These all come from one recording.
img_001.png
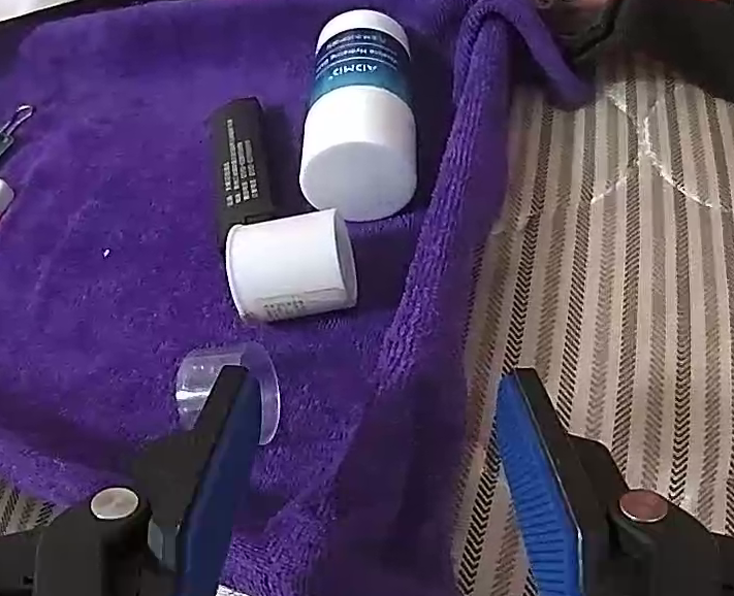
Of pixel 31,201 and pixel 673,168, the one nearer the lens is pixel 673,168.
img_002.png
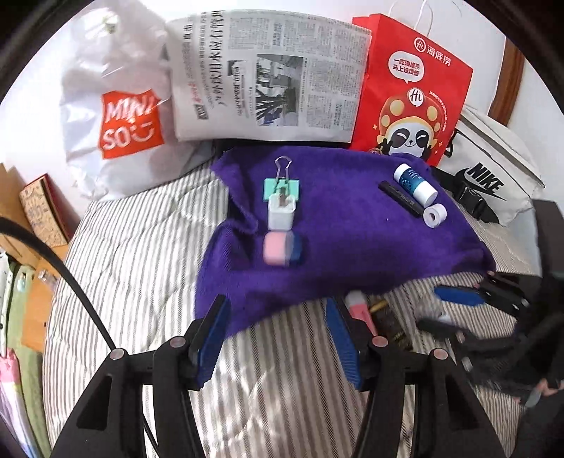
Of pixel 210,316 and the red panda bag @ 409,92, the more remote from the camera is the red panda bag @ 409,92.
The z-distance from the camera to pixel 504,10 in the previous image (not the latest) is 7.5 inches.
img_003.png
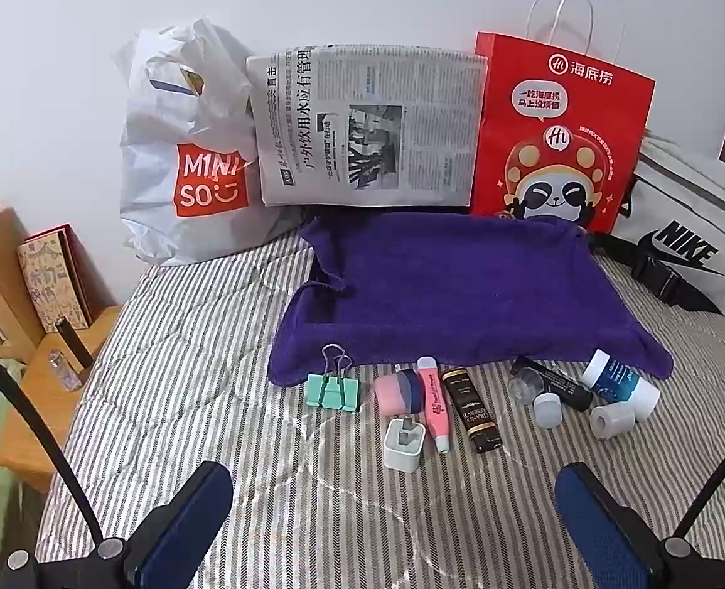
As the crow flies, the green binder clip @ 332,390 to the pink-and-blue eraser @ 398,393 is 2.1 inches.
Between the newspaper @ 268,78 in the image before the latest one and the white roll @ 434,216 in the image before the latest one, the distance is 11.5 inches.
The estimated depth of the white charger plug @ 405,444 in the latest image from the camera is 9.6 inches.
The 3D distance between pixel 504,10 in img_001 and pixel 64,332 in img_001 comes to 7.4 inches.
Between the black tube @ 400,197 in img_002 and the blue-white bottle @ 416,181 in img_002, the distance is 1.8 inches.
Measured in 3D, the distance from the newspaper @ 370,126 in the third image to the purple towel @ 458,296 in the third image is 8.7 inches.
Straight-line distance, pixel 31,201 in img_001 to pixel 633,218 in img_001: 9.7 inches.
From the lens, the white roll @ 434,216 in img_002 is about 9.8 inches away.
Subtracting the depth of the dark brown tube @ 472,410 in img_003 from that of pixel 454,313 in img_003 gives 3.7 inches.
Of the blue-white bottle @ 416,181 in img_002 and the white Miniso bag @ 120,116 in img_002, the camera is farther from the blue-white bottle.
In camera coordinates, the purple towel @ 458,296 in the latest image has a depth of 15.6 inches.
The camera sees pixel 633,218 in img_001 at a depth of 7.2 inches.
